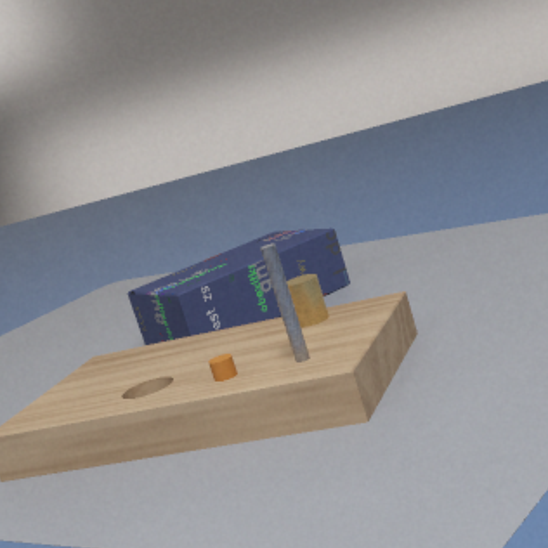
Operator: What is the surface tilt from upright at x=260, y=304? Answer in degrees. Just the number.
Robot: 0
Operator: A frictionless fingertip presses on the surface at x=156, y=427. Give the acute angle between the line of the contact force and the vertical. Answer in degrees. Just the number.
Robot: 90
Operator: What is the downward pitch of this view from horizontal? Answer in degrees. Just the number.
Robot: 11
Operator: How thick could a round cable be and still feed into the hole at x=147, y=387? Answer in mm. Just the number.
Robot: 17
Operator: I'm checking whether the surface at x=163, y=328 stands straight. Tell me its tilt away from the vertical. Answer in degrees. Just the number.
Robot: 0
